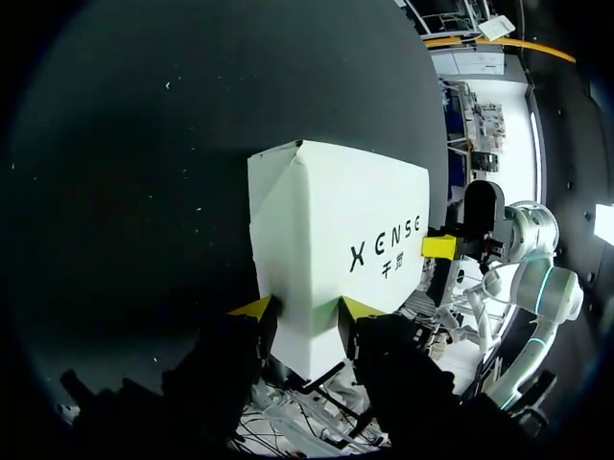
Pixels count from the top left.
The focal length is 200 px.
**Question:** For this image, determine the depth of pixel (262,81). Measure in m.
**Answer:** 0.097 metres

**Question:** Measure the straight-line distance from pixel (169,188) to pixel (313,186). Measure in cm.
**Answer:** 6.6 centimetres

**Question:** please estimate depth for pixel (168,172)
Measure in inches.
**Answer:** 3.0 inches

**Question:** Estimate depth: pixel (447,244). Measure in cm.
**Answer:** 18.3 centimetres

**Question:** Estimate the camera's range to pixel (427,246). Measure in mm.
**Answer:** 197 millimetres

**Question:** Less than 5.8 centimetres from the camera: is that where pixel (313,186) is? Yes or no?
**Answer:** No

